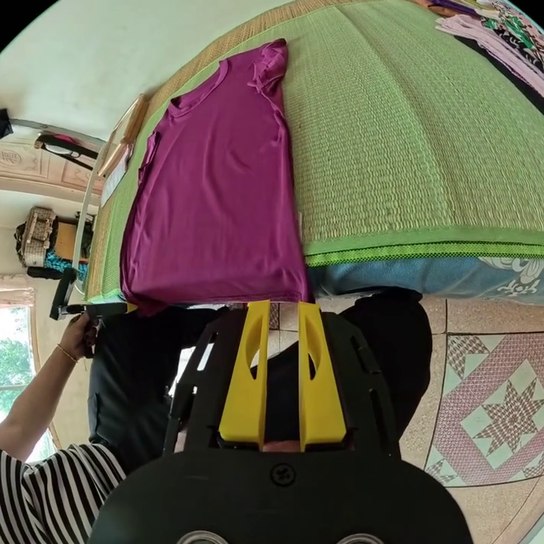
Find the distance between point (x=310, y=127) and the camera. 23.2 cm
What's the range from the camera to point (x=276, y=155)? 24.3 cm
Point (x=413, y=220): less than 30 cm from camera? yes
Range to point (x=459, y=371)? 43.5 cm
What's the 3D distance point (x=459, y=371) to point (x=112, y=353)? 90.2 cm
